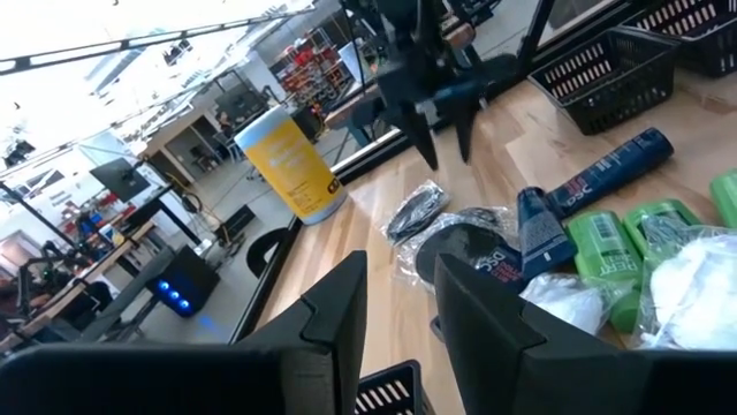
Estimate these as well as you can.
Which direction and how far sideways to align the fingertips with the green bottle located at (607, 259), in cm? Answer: 14.6 right
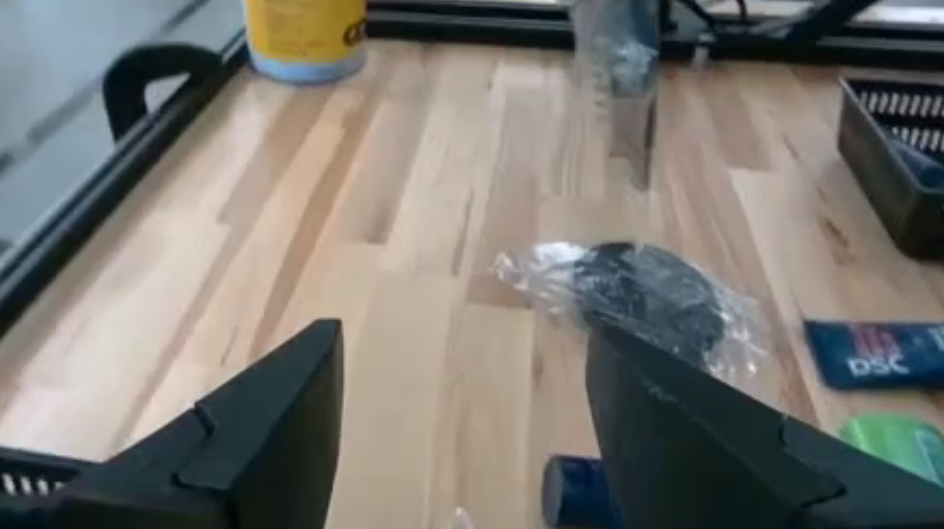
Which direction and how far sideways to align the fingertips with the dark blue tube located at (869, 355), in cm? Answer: 21.4 right
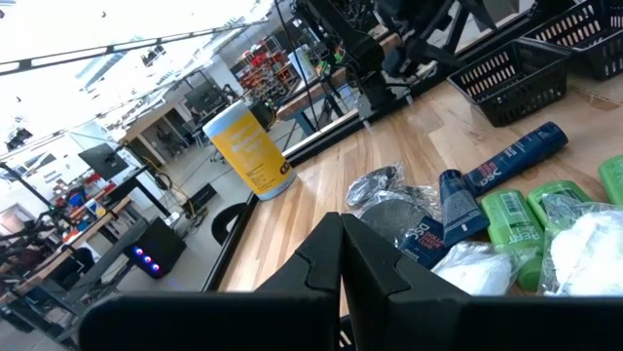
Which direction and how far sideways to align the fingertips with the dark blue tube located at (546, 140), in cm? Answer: 22.7 right
